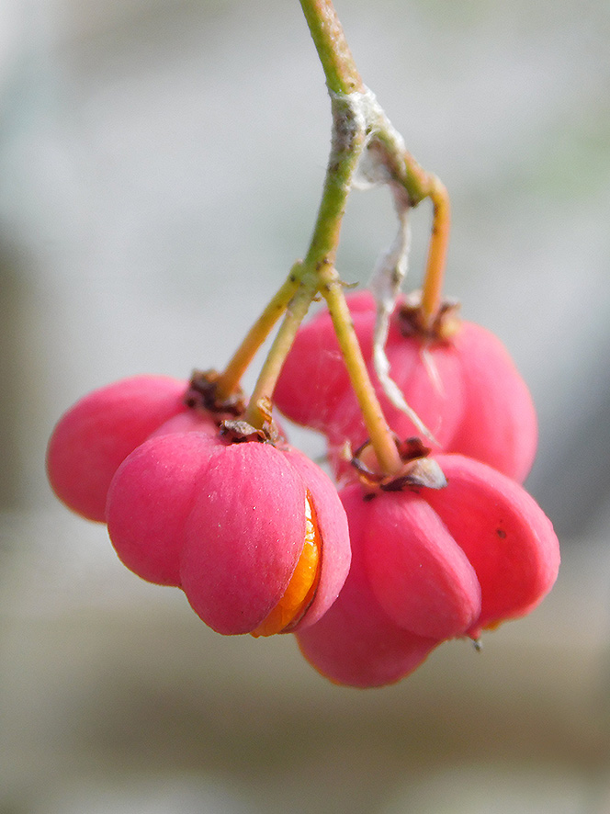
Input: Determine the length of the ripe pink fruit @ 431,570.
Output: 1.3cm
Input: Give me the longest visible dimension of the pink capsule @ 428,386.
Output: 1.4cm
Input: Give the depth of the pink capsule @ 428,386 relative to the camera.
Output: 6.5cm
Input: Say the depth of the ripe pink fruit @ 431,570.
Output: 5.4cm
